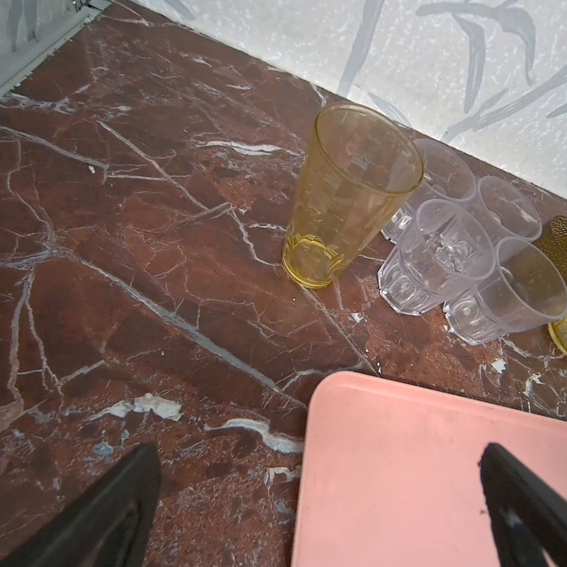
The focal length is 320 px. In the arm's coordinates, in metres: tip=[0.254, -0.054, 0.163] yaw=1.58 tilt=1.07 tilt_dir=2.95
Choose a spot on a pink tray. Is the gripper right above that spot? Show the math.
Pink tray: pixel (392, 501)
Going straight down, the gripper lands at: (240, 487)
Error right in the picture ≈ 0.116 m
Error up in the picture ≈ -0.009 m
Picture right, in the arm's axes = (cos(yaw), sin(yaw)) = (cos(1.58), sin(1.58)) = (-0.009, 1.000)
Picture up, in the arm's axes = (-sin(yaw), cos(yaw)) = (-1.000, -0.009)
Move = error right × picture right + error up × picture up = 0.116 × (-0.009, 1.000) + (-0.009) × (-1.000, -0.009) = (0.008, 0.116) m
Goal = tip + move = (0.254, -0.054) + (0.008, 0.116) = (0.262, 0.062) m
Length of the move = √(0.008² + 0.116²) = 0.116 m
Lined up (within 0.02 m)? 0.116 ≥ 0.02, so no
